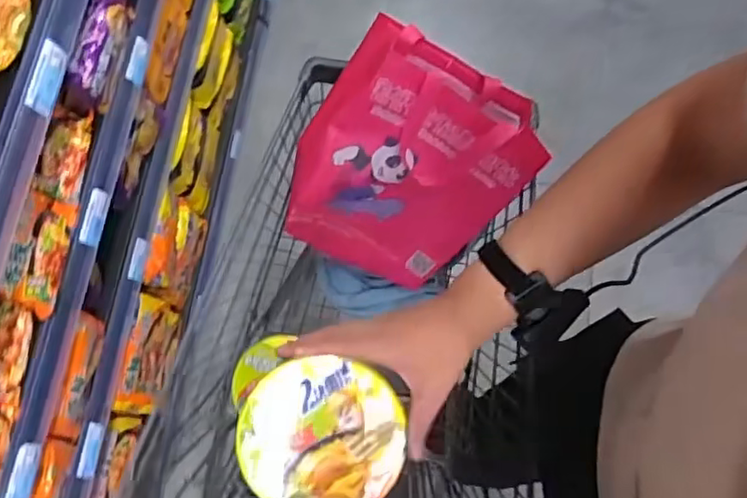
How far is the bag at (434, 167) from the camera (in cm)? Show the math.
Opposite edges: (457, 56), (330, 259)
Real size ~ 34.9 cm
Size in the image = sqrt((457 - 330)**2 + (259 - 56)**2) = 239 px
Focal length ~ 640 px
Depth = focal length * real size / size in the image = 640 * 34.9 / 239 = 93.5 cm
